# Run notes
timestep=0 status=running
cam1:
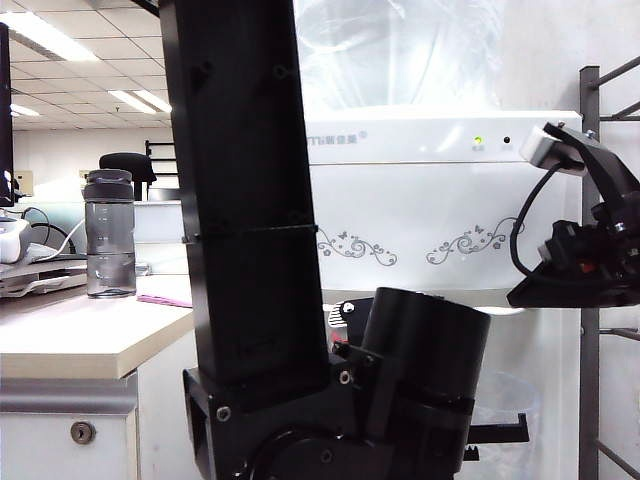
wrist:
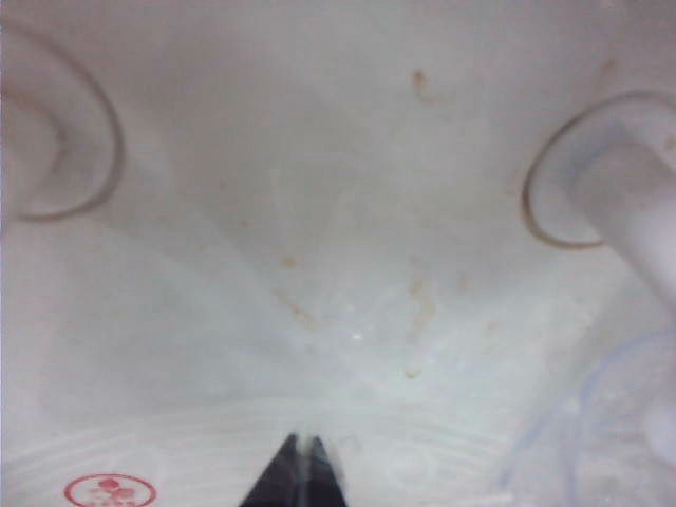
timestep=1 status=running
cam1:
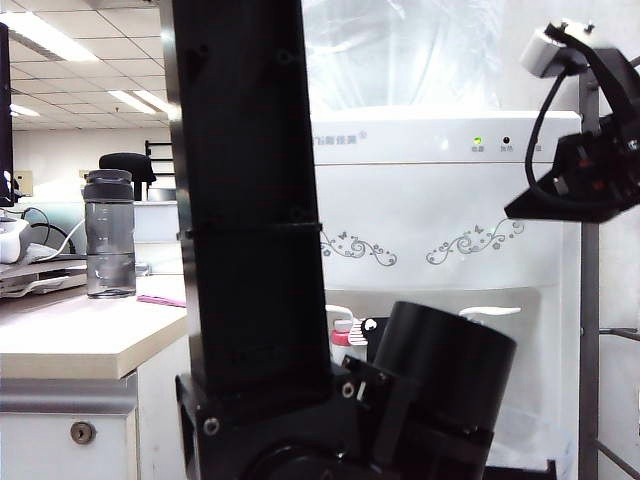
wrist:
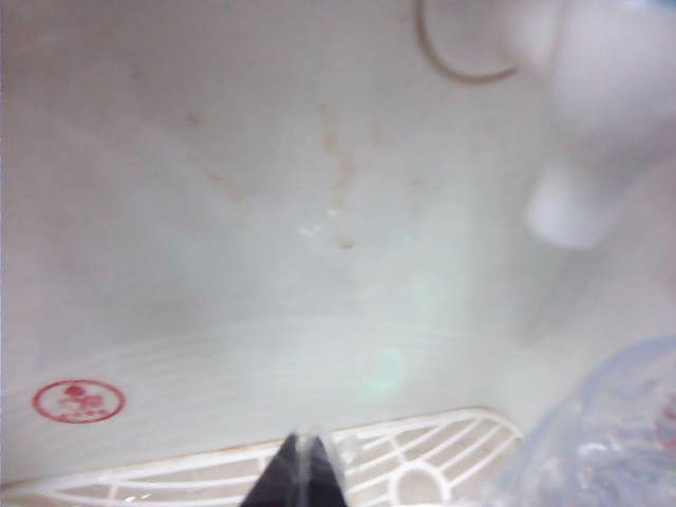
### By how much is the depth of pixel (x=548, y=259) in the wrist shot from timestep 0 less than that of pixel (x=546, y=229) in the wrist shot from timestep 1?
1.4 inches

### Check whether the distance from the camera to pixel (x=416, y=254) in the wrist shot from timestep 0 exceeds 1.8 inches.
Yes

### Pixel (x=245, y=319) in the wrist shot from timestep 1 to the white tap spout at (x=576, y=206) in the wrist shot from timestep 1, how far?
3.8 inches

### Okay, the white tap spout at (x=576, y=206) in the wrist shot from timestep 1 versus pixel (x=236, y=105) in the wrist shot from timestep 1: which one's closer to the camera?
Pixel (x=236, y=105) in the wrist shot from timestep 1

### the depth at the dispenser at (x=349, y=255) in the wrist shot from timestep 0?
3.7 inches

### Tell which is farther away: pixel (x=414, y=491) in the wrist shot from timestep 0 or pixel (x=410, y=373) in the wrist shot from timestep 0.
Pixel (x=414, y=491) in the wrist shot from timestep 0

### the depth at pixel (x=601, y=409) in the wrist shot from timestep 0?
5.7 inches

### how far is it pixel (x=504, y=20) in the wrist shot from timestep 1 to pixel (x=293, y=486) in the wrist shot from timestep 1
3.7 inches

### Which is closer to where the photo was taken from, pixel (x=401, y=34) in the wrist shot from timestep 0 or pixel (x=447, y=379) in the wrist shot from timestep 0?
Pixel (x=401, y=34) in the wrist shot from timestep 0

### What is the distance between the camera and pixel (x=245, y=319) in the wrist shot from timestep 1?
5.4 inches

